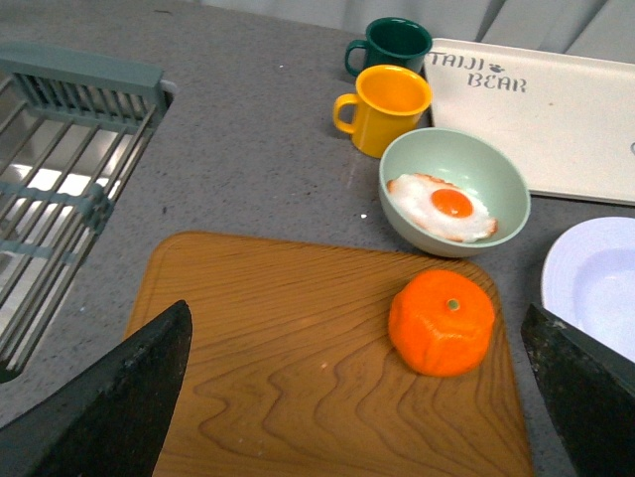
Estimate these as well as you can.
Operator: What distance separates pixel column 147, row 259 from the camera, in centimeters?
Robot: Around 33.4 centimeters.
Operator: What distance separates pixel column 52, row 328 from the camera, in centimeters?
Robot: Around 29.5 centimeters.
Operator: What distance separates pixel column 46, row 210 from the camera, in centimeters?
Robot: Around 43.5 centimeters.
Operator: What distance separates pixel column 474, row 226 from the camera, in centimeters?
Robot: Around 36.1 centimeters.
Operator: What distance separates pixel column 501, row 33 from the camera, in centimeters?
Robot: Around 54.3 centimeters.
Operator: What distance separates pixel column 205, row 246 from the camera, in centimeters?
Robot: Around 33.4 centimeters.
